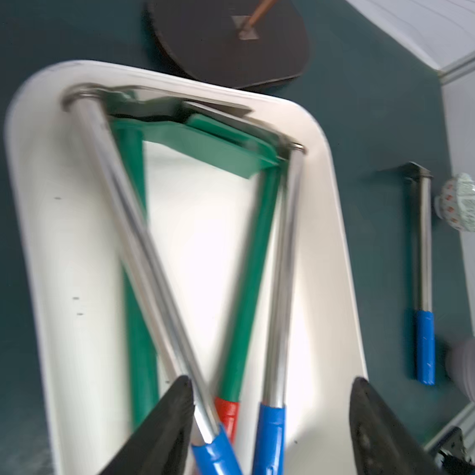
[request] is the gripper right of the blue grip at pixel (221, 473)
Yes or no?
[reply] Yes
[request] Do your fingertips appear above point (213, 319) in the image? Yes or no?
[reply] No
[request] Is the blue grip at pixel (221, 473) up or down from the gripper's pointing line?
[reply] Down
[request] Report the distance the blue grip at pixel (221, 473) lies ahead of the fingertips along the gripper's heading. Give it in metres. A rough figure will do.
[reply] Approx. 0.04 m
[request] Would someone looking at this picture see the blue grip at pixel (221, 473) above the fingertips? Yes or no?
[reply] No
